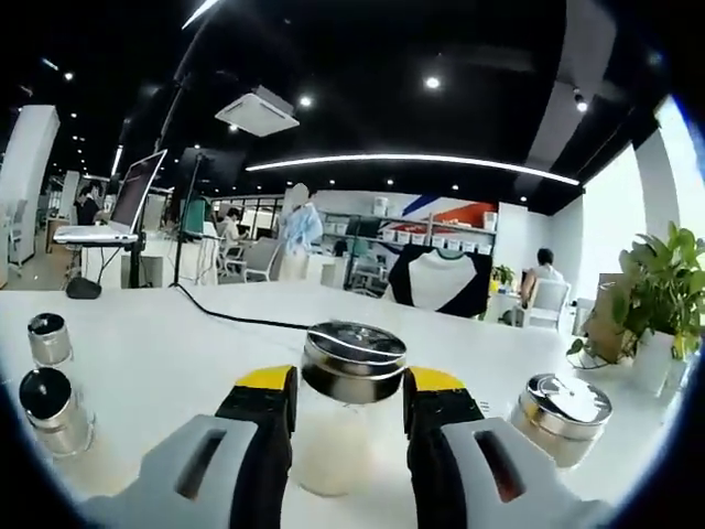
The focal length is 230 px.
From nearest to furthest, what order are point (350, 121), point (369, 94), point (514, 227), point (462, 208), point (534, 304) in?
1. point (534, 304)
2. point (369, 94)
3. point (350, 121)
4. point (514, 227)
5. point (462, 208)

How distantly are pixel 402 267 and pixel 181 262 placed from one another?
5.675 ft

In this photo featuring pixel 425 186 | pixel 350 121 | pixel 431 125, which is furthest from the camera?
pixel 425 186

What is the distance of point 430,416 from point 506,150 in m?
4.049

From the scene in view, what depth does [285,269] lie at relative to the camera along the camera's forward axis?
2.226 meters

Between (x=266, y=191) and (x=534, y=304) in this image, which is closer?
(x=534, y=304)

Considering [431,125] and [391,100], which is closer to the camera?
[391,100]

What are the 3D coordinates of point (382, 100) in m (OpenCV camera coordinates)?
(0.429, -2.165, 2.510)

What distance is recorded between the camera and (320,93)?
2493mm

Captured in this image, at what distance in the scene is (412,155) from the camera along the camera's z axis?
3277mm

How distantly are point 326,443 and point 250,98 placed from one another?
3035mm

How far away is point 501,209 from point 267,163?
16.984 feet

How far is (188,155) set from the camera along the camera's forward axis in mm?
1414

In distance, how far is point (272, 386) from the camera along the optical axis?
0.080 m

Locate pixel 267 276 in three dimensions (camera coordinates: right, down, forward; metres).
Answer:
(-0.812, 0.113, 2.176)

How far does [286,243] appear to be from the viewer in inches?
88.60

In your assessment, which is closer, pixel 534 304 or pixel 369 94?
pixel 534 304

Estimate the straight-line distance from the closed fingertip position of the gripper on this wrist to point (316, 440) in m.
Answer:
0.110

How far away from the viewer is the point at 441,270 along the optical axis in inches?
36.51

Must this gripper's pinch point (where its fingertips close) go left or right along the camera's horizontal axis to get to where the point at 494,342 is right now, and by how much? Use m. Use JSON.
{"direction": "right", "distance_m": 0.358}

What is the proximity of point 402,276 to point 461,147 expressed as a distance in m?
3.304

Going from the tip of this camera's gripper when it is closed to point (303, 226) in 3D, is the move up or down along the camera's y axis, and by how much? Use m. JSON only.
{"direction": "up", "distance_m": 0.428}

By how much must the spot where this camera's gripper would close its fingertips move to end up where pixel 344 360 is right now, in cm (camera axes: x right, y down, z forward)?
(-1.4, -1.3, -3.1)

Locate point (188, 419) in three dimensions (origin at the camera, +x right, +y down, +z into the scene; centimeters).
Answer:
(-14.2, 13.7, 13.3)

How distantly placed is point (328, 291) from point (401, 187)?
16.505 ft

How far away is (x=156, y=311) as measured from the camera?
0.322 m

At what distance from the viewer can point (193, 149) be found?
1.412 meters
